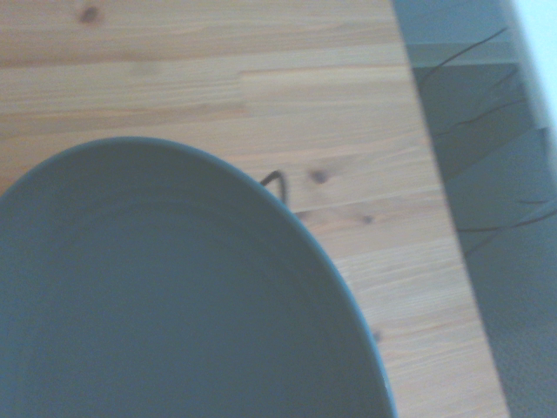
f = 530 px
<question>Which is farther out, point (427, 33) or point (227, 98)?</question>
<answer>point (427, 33)</answer>
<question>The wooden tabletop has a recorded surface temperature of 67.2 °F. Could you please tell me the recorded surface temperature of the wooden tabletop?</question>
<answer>67.2 °F</answer>
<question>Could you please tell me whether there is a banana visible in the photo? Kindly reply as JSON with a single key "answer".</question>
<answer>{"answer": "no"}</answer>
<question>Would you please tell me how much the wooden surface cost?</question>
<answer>Can't tell from the photo</answer>
<question>Which is the far one, point (452, 13) or point (276, 23)?</question>
<answer>point (452, 13)</answer>
<question>What's the depth of the wooden worktop at (287, 78) in this frame in cm? Leave out the unit.</question>
<answer>48.6</answer>
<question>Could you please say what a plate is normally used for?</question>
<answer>Serving food</answer>
<question>Give me the depth of point (66, 61). Give it in cm. Leave out the unit.</question>
<answer>42.2</answer>
